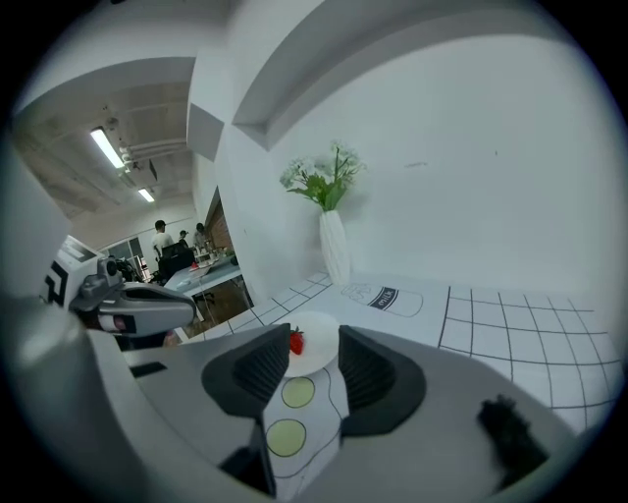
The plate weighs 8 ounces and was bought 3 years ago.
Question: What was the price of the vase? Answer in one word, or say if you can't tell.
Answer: Unknown

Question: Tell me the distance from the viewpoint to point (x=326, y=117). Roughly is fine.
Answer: About 38 centimetres

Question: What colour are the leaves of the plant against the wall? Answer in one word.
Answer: Green

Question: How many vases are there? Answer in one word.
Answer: One

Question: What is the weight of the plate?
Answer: The plate weighs 8 ounces.

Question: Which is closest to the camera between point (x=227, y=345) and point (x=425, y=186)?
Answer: Point (x=227, y=345)

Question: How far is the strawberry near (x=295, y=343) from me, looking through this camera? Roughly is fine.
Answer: About 22 centimetres

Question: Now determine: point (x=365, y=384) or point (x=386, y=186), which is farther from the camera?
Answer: Point (x=386, y=186)

